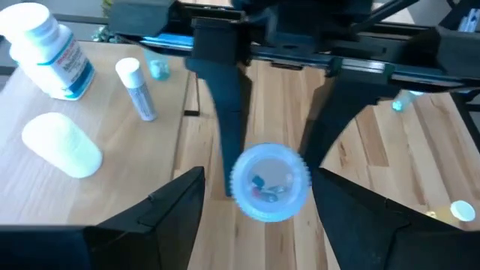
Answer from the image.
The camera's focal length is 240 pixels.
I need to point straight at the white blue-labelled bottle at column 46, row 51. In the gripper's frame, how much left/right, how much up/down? left 186 millimeters; up 54 millimeters
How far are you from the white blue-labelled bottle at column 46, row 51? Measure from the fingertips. 234 millimeters
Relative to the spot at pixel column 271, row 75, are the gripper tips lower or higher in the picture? lower
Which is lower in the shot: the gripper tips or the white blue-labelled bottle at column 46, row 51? the gripper tips
